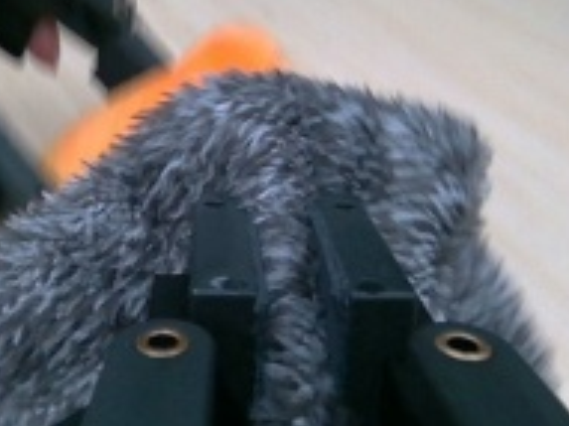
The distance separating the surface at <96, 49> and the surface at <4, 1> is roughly 1.8 inches.
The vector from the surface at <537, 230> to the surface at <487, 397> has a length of 10.6 inches.
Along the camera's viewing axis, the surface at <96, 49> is 7.4 inches out.
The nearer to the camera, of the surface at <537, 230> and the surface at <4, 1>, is the surface at <4, 1>.
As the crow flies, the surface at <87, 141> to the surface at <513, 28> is 14.7 inches.
